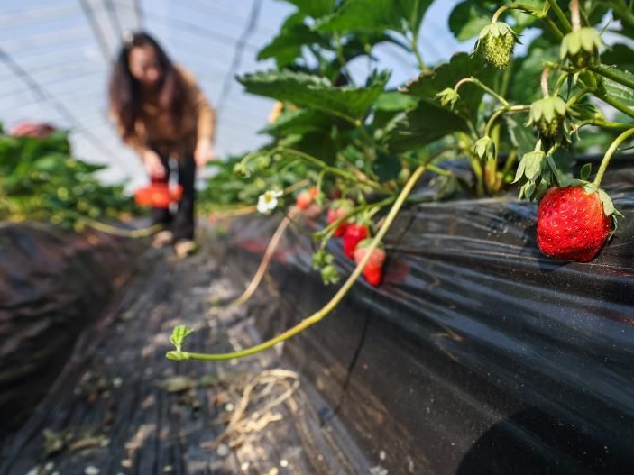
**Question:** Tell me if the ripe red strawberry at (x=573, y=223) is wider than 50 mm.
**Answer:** no

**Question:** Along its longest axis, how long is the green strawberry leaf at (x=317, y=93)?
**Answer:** 94 mm

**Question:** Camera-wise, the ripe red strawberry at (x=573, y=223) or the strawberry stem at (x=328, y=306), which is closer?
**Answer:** the ripe red strawberry

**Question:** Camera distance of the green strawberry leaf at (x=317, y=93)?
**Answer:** 394 mm

